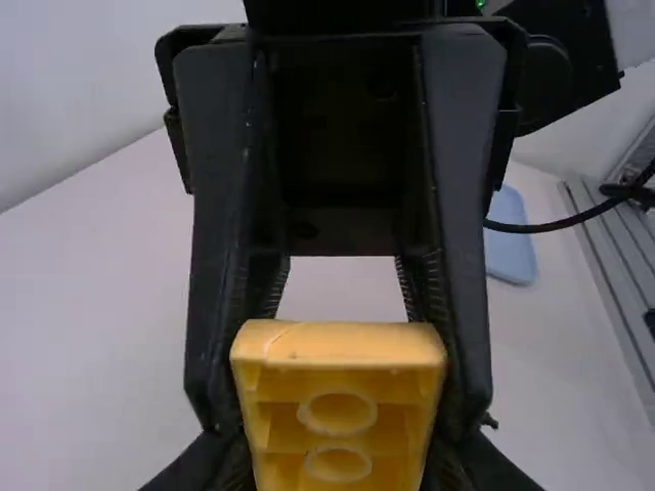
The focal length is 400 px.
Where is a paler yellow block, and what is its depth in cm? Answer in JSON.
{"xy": [340, 396], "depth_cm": 6.3}
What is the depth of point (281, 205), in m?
0.117
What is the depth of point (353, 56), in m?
0.095
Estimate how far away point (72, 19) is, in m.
0.412
